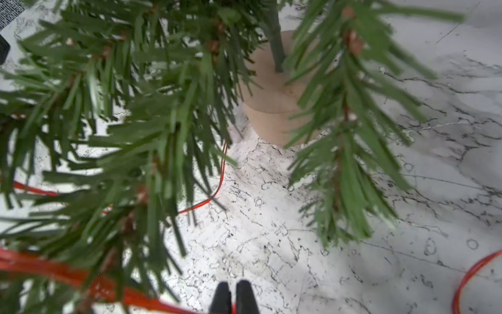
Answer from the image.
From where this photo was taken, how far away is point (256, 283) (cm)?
19.8 cm from the camera.

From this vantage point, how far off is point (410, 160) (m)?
0.207 m.

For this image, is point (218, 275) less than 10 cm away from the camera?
no

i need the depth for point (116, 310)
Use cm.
Depth: 21.3 cm.

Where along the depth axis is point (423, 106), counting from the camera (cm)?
About 22.2 cm from the camera.

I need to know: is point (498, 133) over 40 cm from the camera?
no

